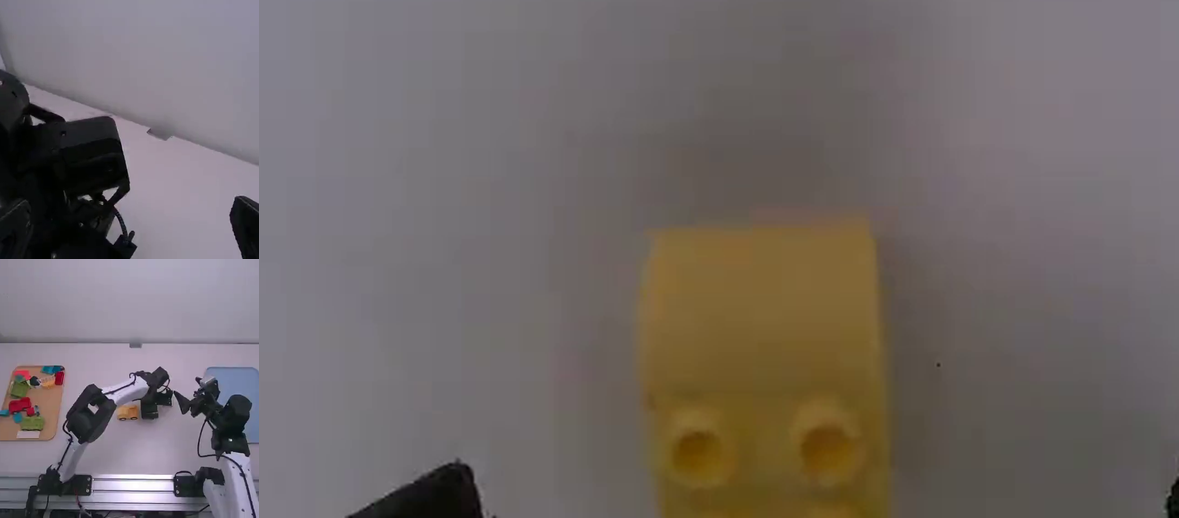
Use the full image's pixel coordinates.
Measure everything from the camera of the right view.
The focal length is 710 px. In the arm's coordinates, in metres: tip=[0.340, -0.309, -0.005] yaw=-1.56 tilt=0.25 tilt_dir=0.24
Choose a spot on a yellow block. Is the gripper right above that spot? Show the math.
Yellow block: at (771, 411)
Spot straight below the gripper: (830, 500)
Error right in the image ≈ -0.007 m
Error up in the image ≈ 0.014 m
Image right, in the arm's axes = (cos(yaw), sin(yaw)) = (cos(-1.56), sin(-1.56)) = (0.011, -1.000)
Image up, in the arm's axes = (-sin(yaw), cos(yaw)) = (1.000, 0.011)
Move = error right × image right + error up × image up = -0.007 × (0.011, -1.000) + 0.014 × (1.000, 0.011) = (0.014, 0.007) m
Goal = tip + move = (0.340, -0.309) + (0.014, 0.007) = (0.354, -0.302) m
Length of the move = √(0.014² + 0.007²) = 0.016 m
Lined up (within 0.02 m)? 0.016 < 0.02, so yes
